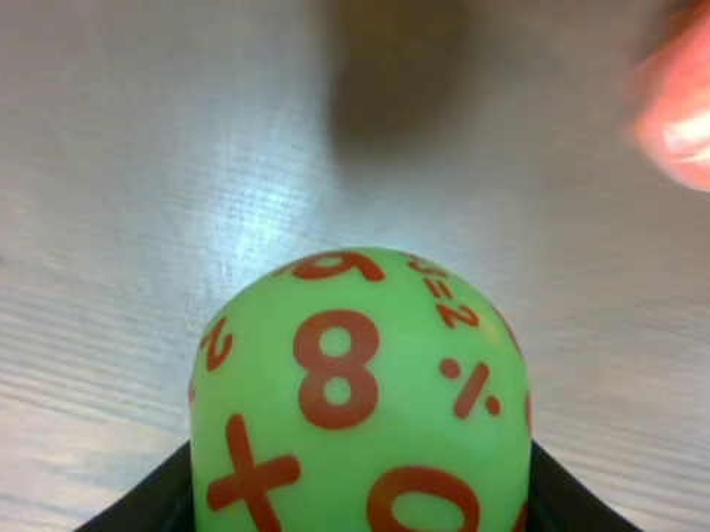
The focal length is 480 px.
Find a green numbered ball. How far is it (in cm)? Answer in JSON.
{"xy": [361, 407], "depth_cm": 5.6}
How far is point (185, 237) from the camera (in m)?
0.173
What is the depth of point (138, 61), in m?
0.146
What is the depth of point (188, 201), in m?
0.167
